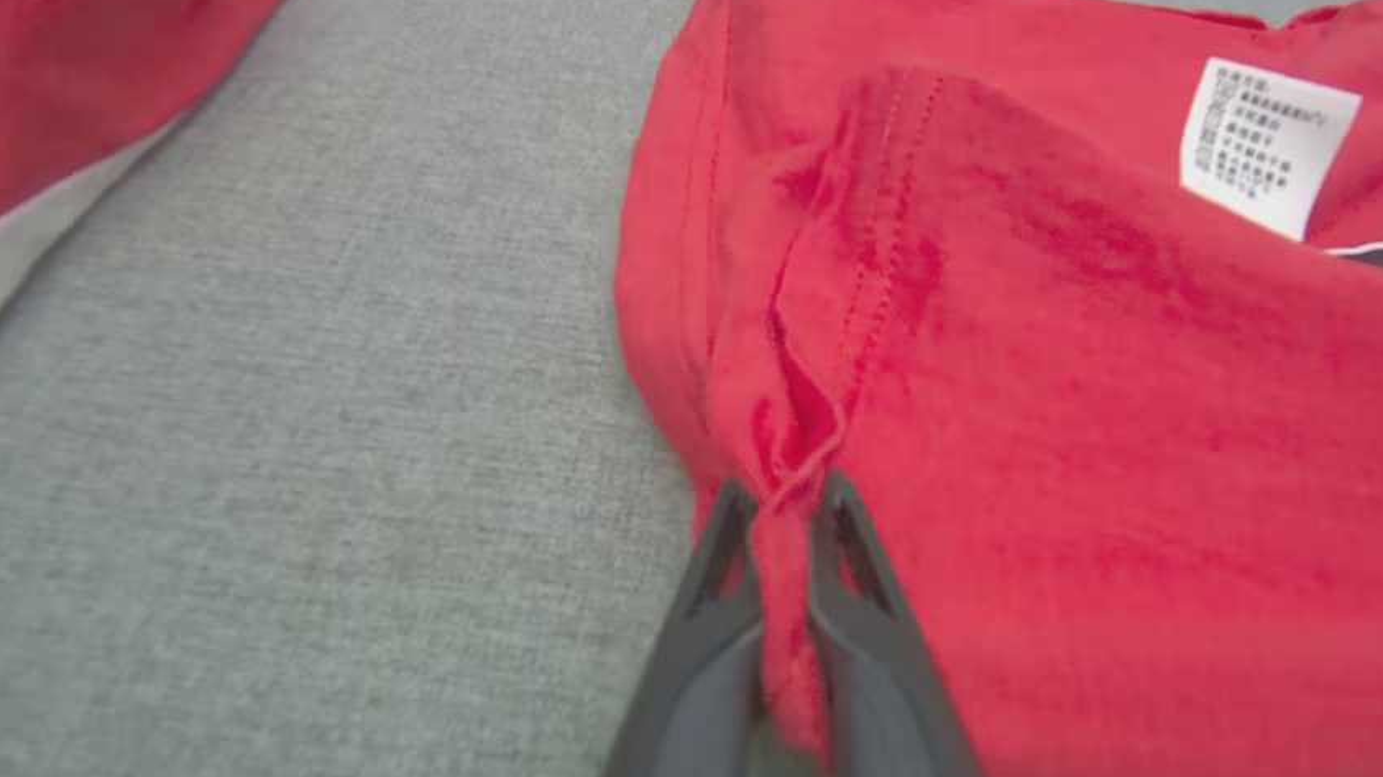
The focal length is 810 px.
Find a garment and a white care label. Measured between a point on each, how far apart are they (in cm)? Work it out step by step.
Garment: at (12, 15), depth ~ 12.2 cm
White care label: at (1267, 125), depth ~ 14.1 cm
Offset in the image plane ~ 21.1 cm
Depth offset = 14.1 - 12.2 = 1.9 cm
Distance = sqrt(offset in the image plane**2 + depth offset**2) = sqrt(21.1**2 + 1.9**2) = 21.2 cm
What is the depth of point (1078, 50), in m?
0.203
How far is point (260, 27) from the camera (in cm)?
19.1
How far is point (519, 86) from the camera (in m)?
0.183
